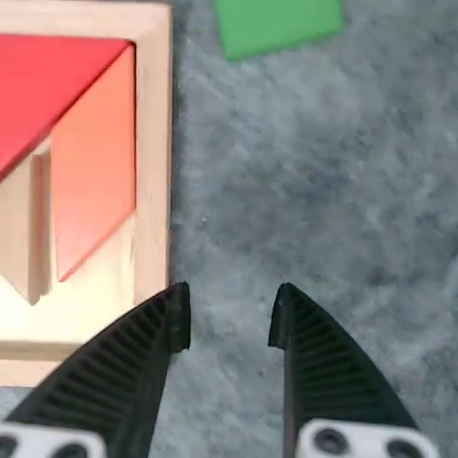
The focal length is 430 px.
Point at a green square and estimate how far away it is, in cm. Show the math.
Position in the image: (254, 26)
Opposite edges: (219, 30), (340, 30)
Size in pixels = 340 - 219 = 121 px
Physical size ≈ 3.6 cm
Depth = focal length · physical size / size in pixels = 430 · 3.6 / 121 = 12.8 cm
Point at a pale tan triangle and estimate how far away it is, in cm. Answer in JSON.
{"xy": [4, 224], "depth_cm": 13.9}
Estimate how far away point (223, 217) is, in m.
0.147
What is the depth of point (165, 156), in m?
0.134
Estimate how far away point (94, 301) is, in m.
0.149
